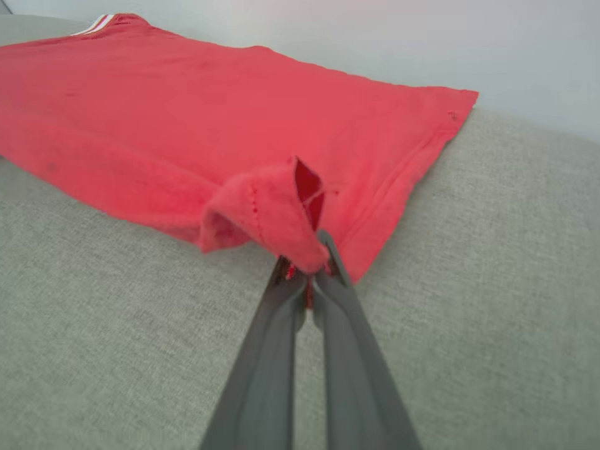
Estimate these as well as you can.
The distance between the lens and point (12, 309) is 164 mm.
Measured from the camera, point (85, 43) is 323 mm away.
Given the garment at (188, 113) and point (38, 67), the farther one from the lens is point (38, 67).
